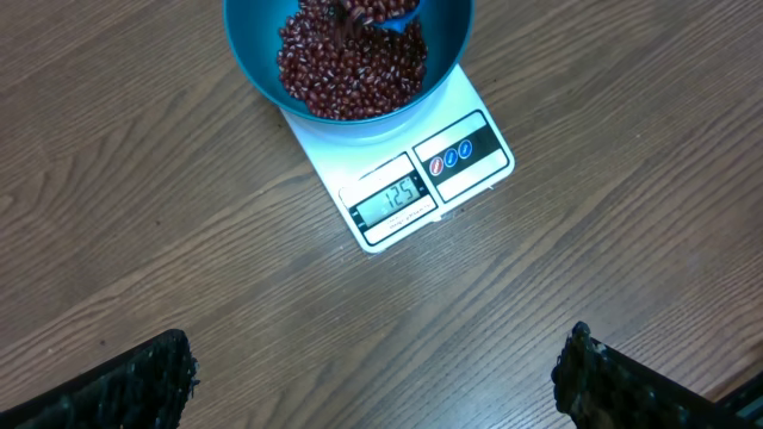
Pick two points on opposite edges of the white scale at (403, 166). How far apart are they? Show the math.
Physical size ≈ 15.2 cm
Edges: (326, 186), (479, 98)
Size in pixels = √((479 - 326)² + (186 - 98)²) = 177 px
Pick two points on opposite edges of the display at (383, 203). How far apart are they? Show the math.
Physical size ≈ 5.2 cm
Edges: (362, 216), (415, 186)
Size in pixels = √((415 - 362)² + (216 - 186)²) = 61 px
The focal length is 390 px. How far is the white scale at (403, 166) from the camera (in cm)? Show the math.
Distance = focal length · physical size / size in pixels = 390 · 15.2 / 177 = 33.5 cm
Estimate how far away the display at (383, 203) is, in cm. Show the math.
Distance = focal length · physical size / size in pixels = 390 · 5.2 / 61 = 33.2 cm
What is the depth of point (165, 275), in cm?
34.5
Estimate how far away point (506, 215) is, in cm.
34.7
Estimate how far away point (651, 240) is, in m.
0.344
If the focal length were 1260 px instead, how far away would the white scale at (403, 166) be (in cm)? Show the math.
Distance = focal length · physical size / size in pixels = 1260 · 15.2 / 177 = 108.2 cm
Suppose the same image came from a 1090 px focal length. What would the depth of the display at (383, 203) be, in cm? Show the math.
Distance = focal length · physical size / size in pixels = 1090 · 5.2 / 61 = 92.9 cm
